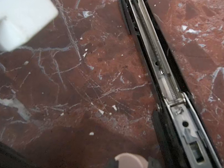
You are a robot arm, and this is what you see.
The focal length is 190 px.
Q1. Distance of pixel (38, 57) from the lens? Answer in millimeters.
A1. 197 mm.

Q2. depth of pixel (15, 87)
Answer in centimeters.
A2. 18.7 cm.

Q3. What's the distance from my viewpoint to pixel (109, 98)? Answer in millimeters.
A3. 164 mm.

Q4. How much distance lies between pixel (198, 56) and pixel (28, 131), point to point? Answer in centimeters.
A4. 15.8 cm.

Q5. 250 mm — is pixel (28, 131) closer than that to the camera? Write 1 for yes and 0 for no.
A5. 1

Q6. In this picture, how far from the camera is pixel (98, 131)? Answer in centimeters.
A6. 15.5 cm.

